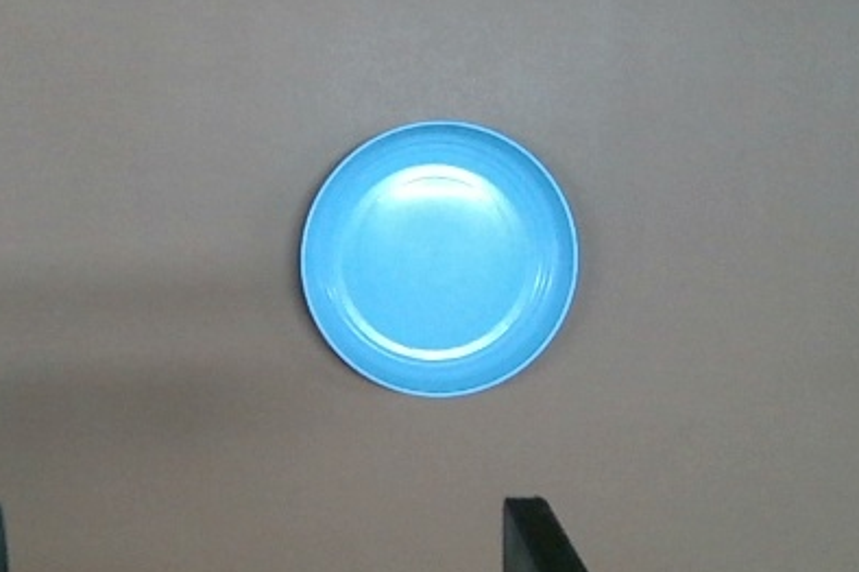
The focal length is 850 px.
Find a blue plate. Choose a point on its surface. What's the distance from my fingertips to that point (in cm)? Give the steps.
Where the fingertips would meet: pixel (256, 512), depth: about 16.4 cm
Blue plate: pixel (441, 243), depth: about 62.4 cm
Ahead = object depth - fingertip depth = 62.4 - 16.4 = 46.0 cm
Right of the fingertips: about 10.6 cm
Down from the fingertips: about -3.1 cm
Straight-line distance = sqrt(ahead^2 + right^2 + down^2) = sqrt(46.0^2 + 10.6^2 + (-3.1)^2) = 47.3 cm
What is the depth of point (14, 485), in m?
0.633
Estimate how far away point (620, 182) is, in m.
0.628
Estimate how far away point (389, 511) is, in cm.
63.5
